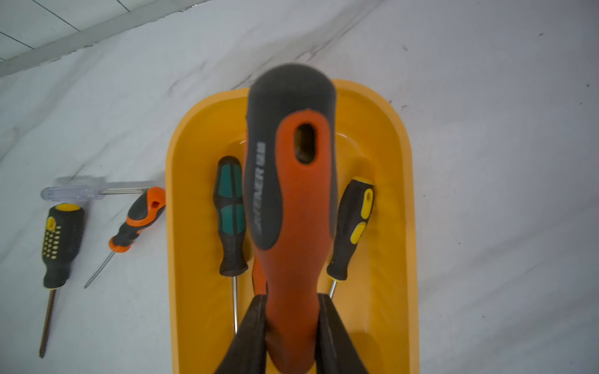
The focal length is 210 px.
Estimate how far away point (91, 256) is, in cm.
24.1
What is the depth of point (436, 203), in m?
0.179
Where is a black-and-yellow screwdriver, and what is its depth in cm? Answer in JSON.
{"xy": [356, 201], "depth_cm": 16.6}
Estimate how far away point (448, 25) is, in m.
0.177
